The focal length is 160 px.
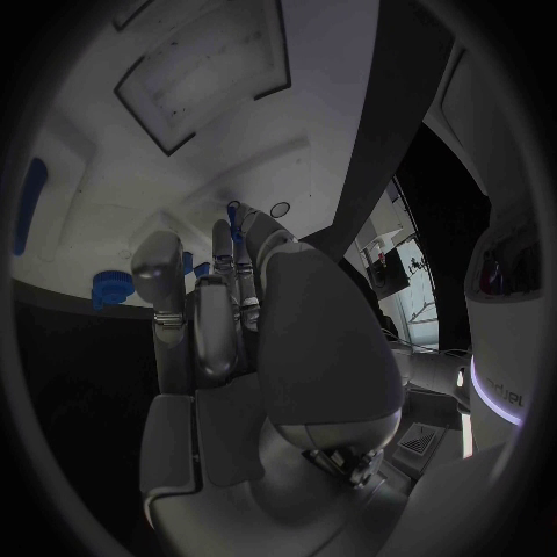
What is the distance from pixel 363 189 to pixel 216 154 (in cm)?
19.5

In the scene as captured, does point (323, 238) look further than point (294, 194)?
Yes

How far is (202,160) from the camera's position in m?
0.09

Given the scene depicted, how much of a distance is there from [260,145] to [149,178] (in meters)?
0.08

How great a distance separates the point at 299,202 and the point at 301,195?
11 mm

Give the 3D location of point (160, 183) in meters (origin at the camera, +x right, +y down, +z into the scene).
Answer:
(-0.079, -0.053, 0.084)

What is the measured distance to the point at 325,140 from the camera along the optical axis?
10.3cm

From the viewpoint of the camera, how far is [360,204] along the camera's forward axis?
0.22 metres

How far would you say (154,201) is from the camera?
0.303 ft

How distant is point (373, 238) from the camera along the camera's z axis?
133.2cm

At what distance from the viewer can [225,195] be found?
0.11m

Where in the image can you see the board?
[139, 174]

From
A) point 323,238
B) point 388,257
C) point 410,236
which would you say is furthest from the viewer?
point 410,236

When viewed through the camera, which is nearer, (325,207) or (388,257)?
(325,207)

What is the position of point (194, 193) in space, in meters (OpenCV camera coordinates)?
(-0.061, -0.052, 0.104)

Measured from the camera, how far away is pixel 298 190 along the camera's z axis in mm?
141

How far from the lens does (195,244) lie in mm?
155

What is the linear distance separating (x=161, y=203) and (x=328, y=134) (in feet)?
0.45
